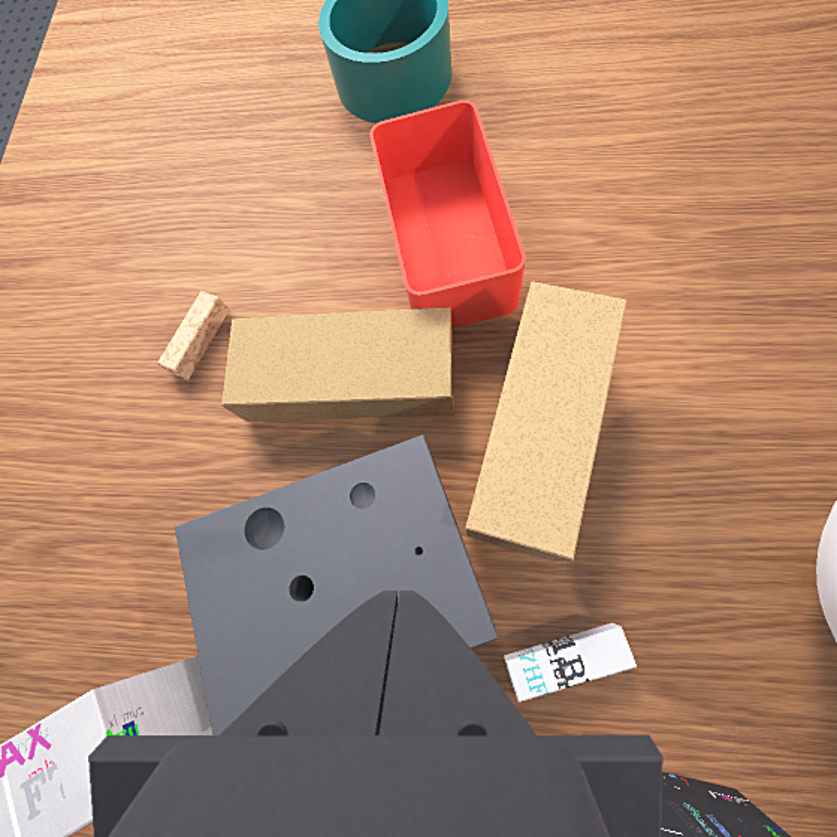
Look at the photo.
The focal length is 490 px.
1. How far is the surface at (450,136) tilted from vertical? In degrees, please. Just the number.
0
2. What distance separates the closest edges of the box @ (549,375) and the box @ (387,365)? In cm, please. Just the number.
3
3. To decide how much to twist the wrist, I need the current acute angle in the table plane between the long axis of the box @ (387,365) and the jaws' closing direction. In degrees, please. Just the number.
1
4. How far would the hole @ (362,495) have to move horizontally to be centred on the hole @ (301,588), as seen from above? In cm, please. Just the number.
5
